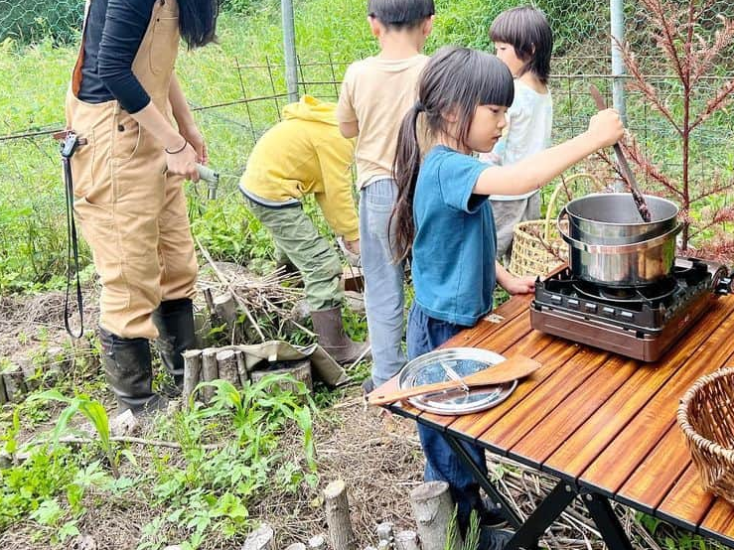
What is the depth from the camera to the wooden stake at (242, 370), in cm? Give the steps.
Edge pixels: (239, 349), (244, 385)
Real size across the line of sight ≈ 15.1 cm
Size in the image = sqrt((244 - 239)^2 + (385 - 349)^2) = 36 px
Focal length ≈ 700 px
Depth = focal length * real size / size in the image = 700 * 15.1 / 36 = 293.6 cm
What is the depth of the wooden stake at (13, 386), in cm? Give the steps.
Edge pixels: (12, 368), (19, 402)
Real size across the line of sight ≈ 15.3 cm
Size in the image = sqrt((19 - 12)^2 + (402 - 368)^2) = 35 px
Depth = focal length * real size / size in the image = 700 * 15.3 / 35 = 306.0 cm
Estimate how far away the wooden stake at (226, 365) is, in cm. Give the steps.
Edge pixels: (230, 348), (235, 385)
Real size across the line of sight ≈ 15.2 cm
Size in the image = sqrt((235 - 230)^2 + (385 - 348)^2) = 37 px
Depth = focal length * real size / size in the image = 700 * 15.2 / 37 = 287.6 cm
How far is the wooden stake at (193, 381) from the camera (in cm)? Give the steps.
Edge pixels: (191, 349), (189, 405)
Real size across the line of sight ≈ 22.8 cm
Size in the image = sqrt((191 - 189)^2 + (405 - 349)^2) = 56 px
Depth = focal length * real size / size in the image = 700 * 22.8 / 56 = 285.0 cm
